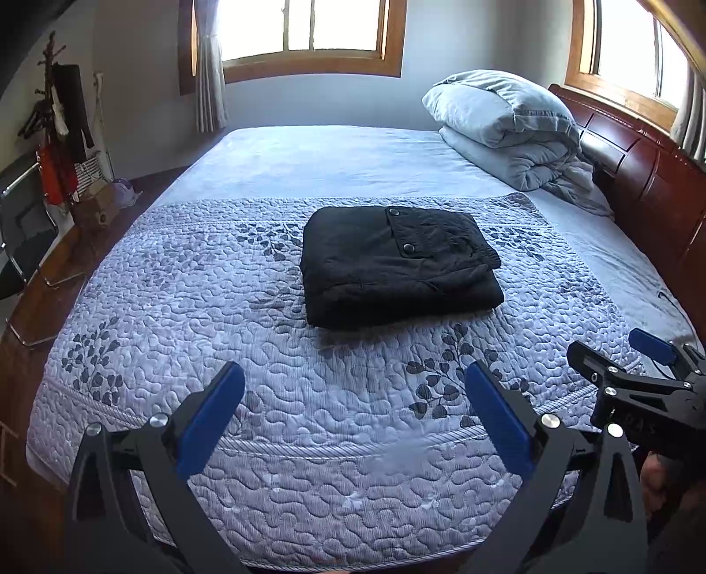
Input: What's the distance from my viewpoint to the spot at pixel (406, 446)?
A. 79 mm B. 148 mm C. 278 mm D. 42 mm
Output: C
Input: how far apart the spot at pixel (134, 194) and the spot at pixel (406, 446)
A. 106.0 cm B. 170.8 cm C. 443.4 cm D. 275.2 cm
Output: D
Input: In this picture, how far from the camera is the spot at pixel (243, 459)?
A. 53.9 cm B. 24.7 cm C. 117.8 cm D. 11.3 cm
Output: B
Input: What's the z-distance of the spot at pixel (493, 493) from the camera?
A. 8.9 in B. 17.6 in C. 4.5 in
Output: A
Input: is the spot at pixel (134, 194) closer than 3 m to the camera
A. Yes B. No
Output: A
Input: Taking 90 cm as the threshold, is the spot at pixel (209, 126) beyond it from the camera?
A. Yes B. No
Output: A
